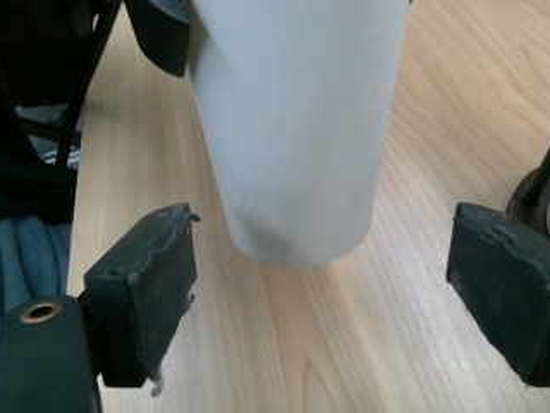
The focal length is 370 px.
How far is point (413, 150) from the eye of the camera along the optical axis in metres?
0.237

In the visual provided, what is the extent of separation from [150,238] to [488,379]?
158 millimetres

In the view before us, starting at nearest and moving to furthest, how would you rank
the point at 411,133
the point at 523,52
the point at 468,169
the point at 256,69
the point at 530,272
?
1. the point at 530,272
2. the point at 256,69
3. the point at 468,169
4. the point at 411,133
5. the point at 523,52

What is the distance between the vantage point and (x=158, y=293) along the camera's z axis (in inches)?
3.12

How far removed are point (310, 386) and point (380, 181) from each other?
0.407 feet

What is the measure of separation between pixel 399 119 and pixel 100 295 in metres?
0.233

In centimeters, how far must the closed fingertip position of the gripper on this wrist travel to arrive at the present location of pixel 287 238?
1.1

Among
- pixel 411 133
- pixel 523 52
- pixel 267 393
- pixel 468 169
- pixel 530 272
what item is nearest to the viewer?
pixel 530 272

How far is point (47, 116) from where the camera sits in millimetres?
1328

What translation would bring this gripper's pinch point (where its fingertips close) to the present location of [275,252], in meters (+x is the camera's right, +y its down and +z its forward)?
(-0.013, 0.008, 0.010)

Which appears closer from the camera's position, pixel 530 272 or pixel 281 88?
pixel 530 272

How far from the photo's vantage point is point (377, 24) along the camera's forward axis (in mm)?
84

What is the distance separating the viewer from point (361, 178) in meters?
0.110

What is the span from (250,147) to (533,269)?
0.070 m

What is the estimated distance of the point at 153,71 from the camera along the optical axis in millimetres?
346

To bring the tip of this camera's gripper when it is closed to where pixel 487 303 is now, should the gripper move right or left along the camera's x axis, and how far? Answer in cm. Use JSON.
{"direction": "right", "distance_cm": 3.3}

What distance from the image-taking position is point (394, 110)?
0.855ft

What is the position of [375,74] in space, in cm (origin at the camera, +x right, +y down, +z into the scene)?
(2.5, -3.3, 9.2)

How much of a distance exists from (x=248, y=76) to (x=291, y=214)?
0.041 metres

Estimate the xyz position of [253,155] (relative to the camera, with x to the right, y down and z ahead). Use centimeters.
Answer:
(-0.6, -1.4, 10.3)

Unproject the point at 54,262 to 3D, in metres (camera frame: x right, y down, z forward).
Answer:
(-0.156, 0.040, 0.270)

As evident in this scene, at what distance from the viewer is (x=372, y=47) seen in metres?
0.087

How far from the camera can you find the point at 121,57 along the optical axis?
1.219ft

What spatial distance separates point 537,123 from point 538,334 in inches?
8.67

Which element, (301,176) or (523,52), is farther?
(523,52)

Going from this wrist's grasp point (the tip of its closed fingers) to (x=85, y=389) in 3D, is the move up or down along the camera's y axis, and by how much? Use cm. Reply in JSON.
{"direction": "down", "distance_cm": 1.8}

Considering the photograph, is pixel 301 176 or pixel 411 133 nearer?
pixel 301 176
